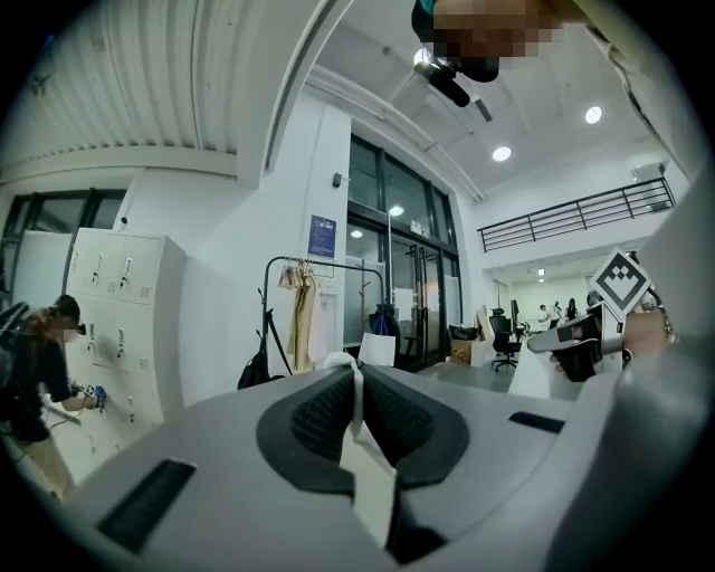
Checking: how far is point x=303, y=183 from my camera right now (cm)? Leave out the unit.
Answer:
175
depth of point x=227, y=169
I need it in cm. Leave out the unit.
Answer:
125
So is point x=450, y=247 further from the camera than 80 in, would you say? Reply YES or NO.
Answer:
YES
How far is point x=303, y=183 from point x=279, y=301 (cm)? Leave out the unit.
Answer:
135
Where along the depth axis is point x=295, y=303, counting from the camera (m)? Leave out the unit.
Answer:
1.23
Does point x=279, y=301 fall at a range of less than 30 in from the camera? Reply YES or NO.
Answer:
NO
